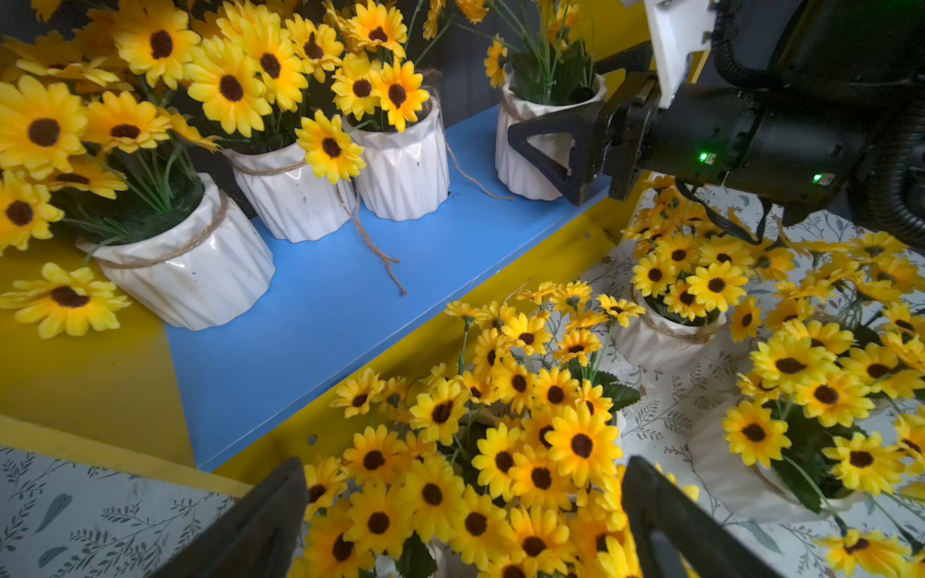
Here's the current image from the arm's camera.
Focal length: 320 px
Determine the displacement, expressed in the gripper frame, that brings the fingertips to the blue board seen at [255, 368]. Left 14.9 cm, down 6.5 cm, forward 12.1 cm.
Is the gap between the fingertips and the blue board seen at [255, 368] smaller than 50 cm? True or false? True.
